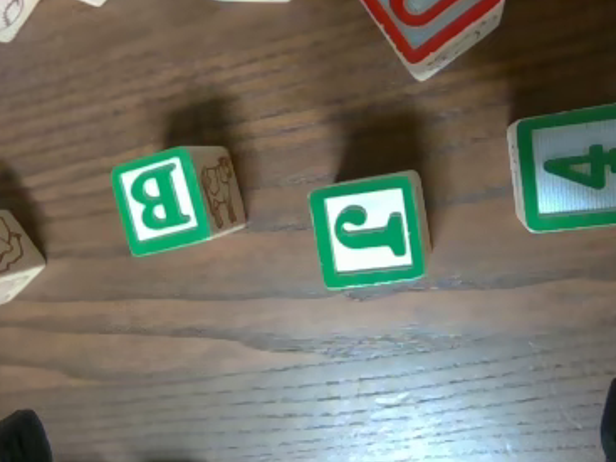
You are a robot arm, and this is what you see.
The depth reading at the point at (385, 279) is 157 millimeters.
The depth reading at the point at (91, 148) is 213 millimeters.
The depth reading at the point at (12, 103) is 220 millimeters.
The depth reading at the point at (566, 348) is 174 millimeters.
